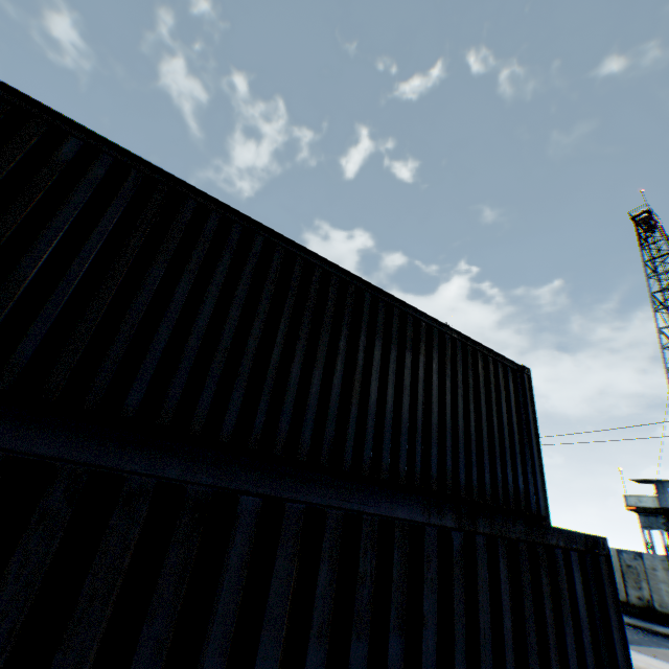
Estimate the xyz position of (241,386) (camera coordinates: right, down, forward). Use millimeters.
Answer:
(-1000, 559, 3615)

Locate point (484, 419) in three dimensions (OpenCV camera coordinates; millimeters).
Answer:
(2557, 1453, 5703)

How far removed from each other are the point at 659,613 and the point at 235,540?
2930 cm

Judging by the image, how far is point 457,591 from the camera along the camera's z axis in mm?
2531

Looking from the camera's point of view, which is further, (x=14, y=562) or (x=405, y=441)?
(x=405, y=441)

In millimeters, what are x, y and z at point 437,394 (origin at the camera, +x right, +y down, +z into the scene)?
(1621, 946, 5266)

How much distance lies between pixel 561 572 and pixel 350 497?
262 centimetres

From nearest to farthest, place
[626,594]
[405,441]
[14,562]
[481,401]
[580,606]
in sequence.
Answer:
1. [14,562]
2. [580,606]
3. [405,441]
4. [481,401]
5. [626,594]

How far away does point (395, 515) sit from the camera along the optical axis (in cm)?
243

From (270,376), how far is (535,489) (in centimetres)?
516

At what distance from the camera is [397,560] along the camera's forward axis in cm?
234

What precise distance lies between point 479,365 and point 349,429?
10.5 ft

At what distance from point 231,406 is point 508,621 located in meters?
3.04

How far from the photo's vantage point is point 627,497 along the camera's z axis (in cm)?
2447

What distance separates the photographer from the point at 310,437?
387 cm

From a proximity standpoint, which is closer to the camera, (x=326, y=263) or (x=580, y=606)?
(x=580, y=606)

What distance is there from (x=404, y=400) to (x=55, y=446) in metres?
4.03

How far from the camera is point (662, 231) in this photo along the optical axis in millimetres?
35844

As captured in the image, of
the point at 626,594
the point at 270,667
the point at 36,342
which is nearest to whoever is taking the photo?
the point at 270,667

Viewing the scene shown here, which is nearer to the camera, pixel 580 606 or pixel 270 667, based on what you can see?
pixel 270 667

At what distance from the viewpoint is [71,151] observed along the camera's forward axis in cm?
344

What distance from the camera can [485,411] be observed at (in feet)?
19.0

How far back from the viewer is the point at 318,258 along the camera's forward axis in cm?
480
